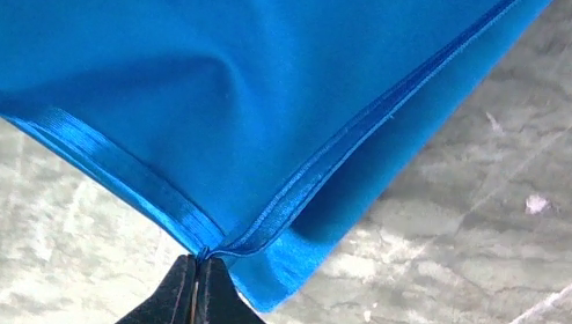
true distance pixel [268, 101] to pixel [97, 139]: 65 millimetres
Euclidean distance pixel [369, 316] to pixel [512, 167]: 72 millimetres
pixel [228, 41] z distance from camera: 161 millimetres
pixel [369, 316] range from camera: 188 millimetres
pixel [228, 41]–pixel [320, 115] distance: 37 millimetres
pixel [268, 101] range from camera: 165 millimetres
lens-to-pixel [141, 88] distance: 171 millimetres
